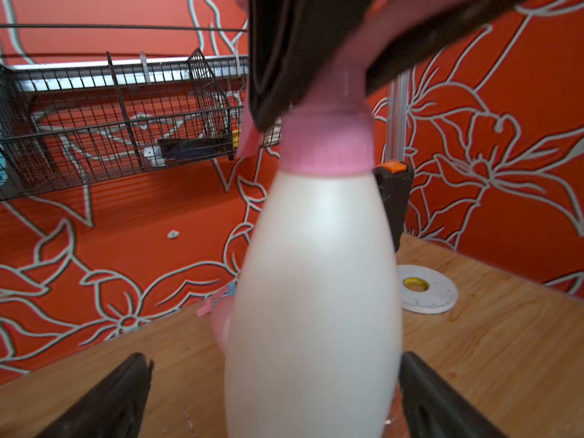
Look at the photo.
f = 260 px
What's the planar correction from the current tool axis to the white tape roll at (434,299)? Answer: Right by 26.0 centimetres; down by 20.5 centimetres
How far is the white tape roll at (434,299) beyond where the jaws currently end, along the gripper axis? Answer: 25.0 centimetres
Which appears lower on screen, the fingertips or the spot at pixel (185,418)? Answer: The spot at pixel (185,418)
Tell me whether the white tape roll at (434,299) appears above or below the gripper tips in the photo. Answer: Above
